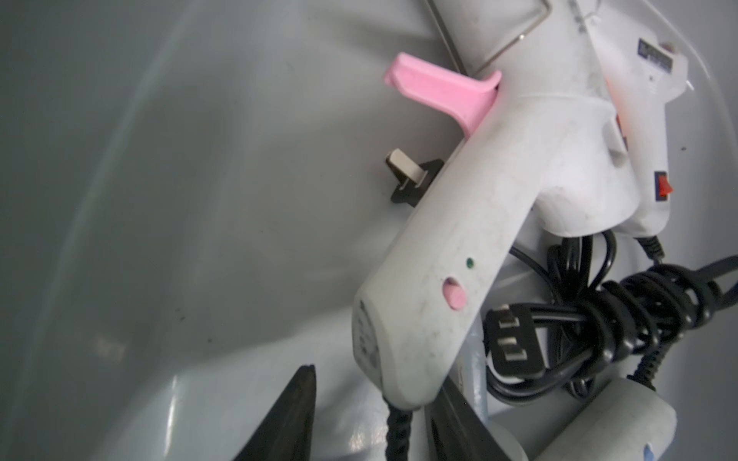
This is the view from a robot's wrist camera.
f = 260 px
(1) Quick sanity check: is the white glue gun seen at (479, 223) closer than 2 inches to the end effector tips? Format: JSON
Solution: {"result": false}
